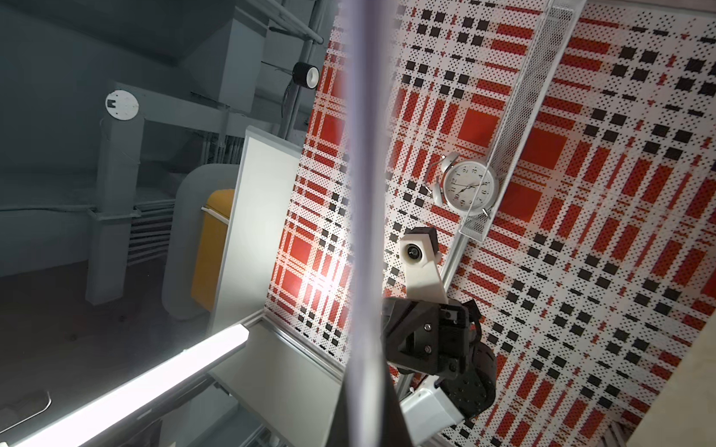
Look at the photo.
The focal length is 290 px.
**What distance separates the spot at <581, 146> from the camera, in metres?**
Somewhere near 0.578 metres.

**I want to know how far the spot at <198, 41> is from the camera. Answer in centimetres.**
That's 242.7 centimetres.

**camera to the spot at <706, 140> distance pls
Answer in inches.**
Somewhere near 19.5 inches.

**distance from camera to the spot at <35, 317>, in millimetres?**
Looks like 2116 millimetres.

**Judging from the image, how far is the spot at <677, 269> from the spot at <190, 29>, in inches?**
roughly 127.6 inches

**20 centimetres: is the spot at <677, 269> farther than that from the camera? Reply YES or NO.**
YES

